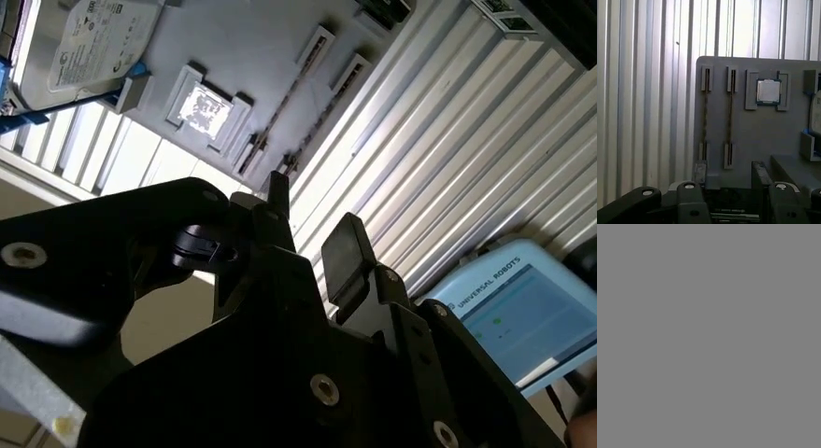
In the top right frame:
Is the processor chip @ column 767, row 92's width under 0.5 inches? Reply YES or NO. NO
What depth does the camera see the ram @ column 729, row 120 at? I'd estimate 36.3 centimetres.
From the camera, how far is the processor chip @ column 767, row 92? Looks like 35.2 centimetres.
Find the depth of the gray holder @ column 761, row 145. 36.7 centimetres.
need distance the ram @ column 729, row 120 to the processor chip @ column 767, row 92 It comes to 6.8 centimetres.
